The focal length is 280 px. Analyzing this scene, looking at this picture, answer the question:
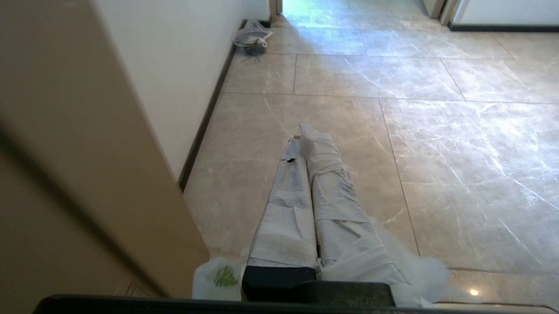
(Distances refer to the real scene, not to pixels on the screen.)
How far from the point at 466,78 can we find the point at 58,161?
1724 mm

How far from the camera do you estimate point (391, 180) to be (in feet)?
3.311

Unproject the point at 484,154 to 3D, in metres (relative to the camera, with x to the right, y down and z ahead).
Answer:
(0.796, -0.024, 1.088)

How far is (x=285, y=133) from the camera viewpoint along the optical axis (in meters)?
1.190

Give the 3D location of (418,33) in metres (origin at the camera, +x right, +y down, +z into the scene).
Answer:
(0.901, -0.830, 1.825)

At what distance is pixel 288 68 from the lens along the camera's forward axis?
1.546 meters

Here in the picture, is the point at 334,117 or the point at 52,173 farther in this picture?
the point at 334,117

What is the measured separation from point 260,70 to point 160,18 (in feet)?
2.549

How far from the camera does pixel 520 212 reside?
912mm

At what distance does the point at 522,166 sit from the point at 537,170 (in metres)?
0.049

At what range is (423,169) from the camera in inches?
40.89

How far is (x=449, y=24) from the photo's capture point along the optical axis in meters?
1.860

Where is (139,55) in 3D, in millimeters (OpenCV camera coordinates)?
(-358, -271, 721)

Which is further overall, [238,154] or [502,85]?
[502,85]

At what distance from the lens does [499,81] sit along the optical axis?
1.429 m

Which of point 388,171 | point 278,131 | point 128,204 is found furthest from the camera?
point 278,131

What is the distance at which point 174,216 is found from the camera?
0.570m

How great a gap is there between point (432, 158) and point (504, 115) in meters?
0.488

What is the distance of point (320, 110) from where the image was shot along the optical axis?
4.242 feet

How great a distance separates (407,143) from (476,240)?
1.420 ft

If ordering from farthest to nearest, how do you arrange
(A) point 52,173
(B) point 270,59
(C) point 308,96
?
1. (B) point 270,59
2. (C) point 308,96
3. (A) point 52,173

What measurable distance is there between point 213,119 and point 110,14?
2.212 feet

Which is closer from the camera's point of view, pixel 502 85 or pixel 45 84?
pixel 45 84
